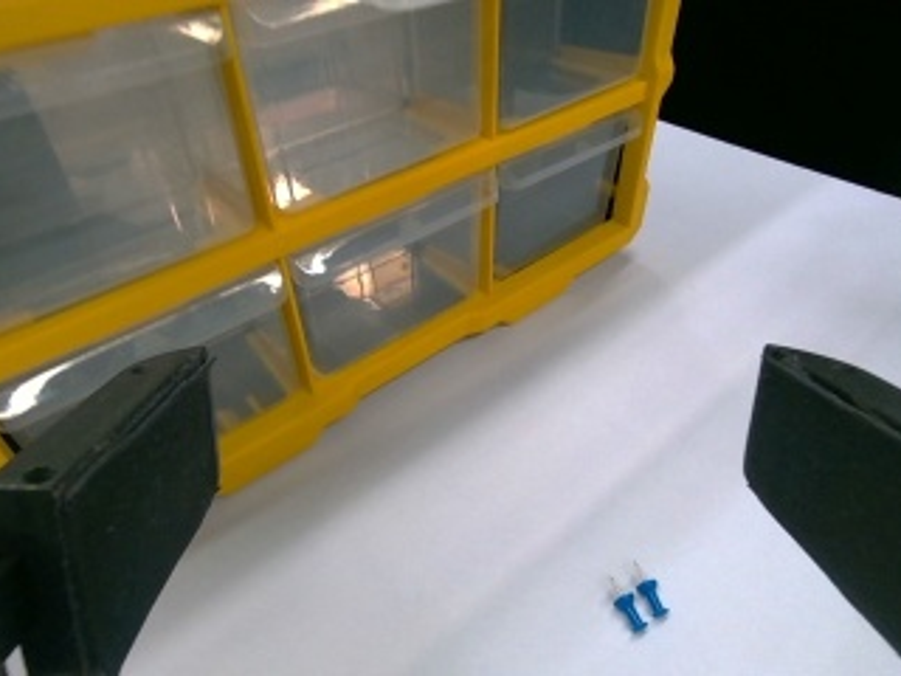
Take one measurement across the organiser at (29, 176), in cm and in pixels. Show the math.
Actual span ≈ 7.9 cm
Edges: (8, 57), (62, 305)
Span in pixels = sqrt((62 - 8)^2 + (305 - 57)^2) = 254 px
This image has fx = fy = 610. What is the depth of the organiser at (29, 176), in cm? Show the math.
Distance from the camera = focal length * actual span / span in pixels = 610 * 7.9 / 254 = 19.0 cm
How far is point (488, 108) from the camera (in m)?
0.29
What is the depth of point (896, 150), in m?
1.01
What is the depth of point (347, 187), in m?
0.26
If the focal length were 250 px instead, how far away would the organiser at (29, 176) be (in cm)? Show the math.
Distance from the camera = focal length * actual span / span in pixels = 250 * 7.9 / 254 = 7.8 cm
